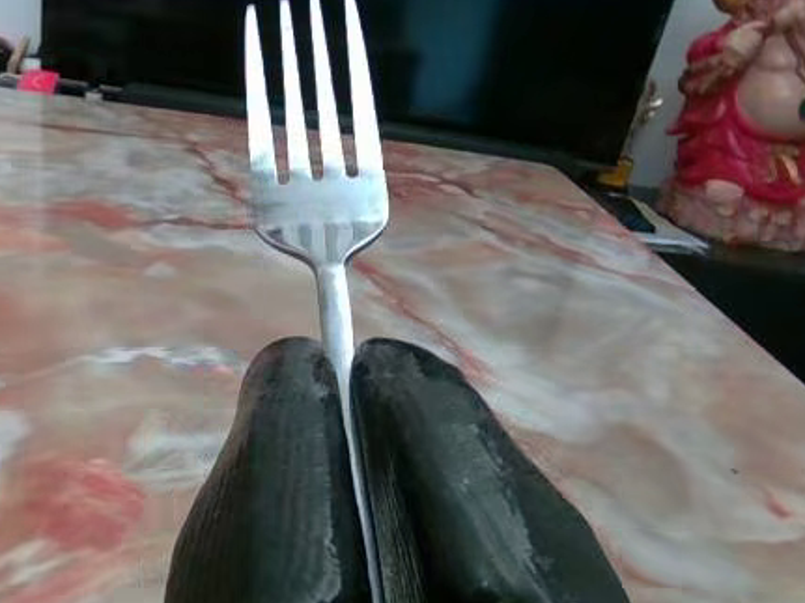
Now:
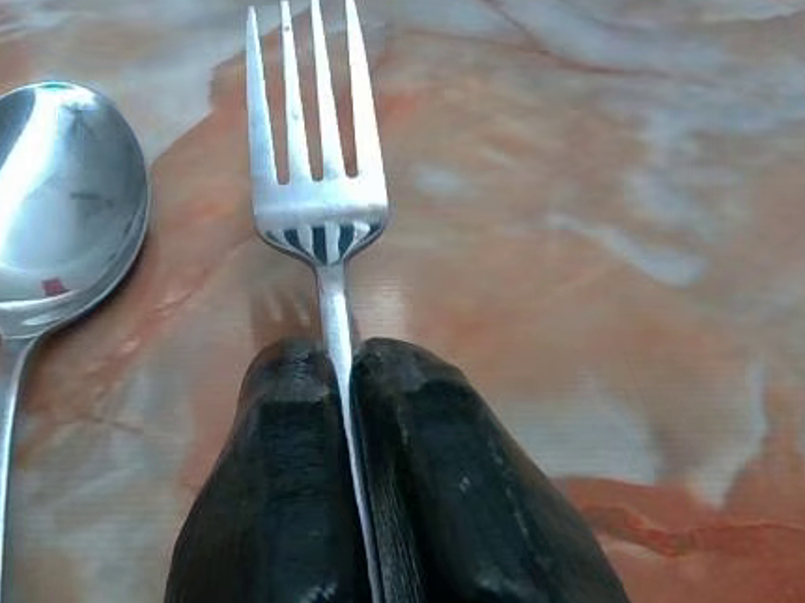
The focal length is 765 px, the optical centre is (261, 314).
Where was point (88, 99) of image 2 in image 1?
out of view
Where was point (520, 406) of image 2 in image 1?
out of view
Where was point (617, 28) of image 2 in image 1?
[661, 538]
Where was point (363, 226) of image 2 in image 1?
moved
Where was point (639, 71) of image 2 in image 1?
[686, 588]
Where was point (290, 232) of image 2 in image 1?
moved
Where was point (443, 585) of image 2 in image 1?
on the gripper
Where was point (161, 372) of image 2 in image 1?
out of view
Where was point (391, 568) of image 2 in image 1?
on the gripper
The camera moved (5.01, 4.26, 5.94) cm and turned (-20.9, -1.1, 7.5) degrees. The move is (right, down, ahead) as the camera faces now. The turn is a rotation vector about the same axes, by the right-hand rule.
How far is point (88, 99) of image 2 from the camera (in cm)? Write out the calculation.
Match in image 1: out of view, so can't triangulate
Depth ≈ 15.4 cm
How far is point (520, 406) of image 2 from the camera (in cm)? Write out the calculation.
Match in image 1: out of view, so can't triangulate
Depth ≈ 12.8 cm
